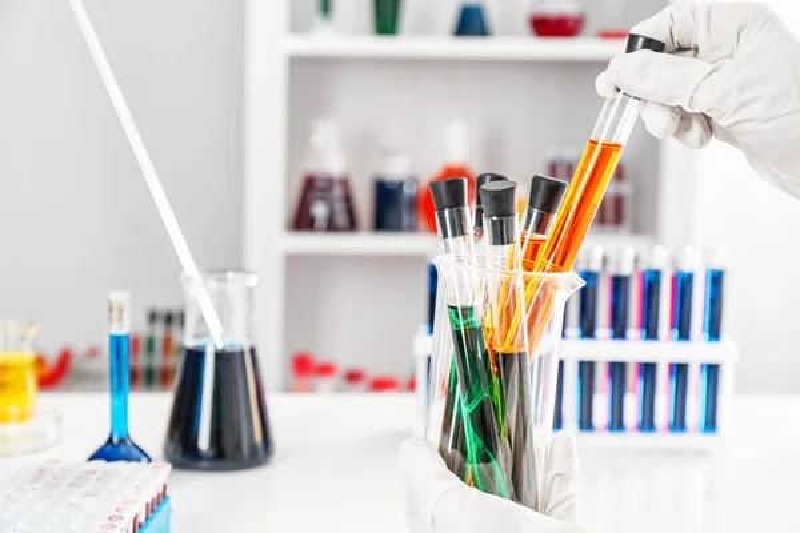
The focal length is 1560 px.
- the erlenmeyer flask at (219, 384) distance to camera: 41.3 inches
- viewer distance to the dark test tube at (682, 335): 44.8 inches
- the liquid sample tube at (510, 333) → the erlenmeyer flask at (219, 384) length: 12.0 inches
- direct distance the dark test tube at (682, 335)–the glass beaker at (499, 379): 14.4 inches
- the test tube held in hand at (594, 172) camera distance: 32.9 inches
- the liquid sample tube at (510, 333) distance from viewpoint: 31.7 inches
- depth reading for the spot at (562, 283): 32.2 inches
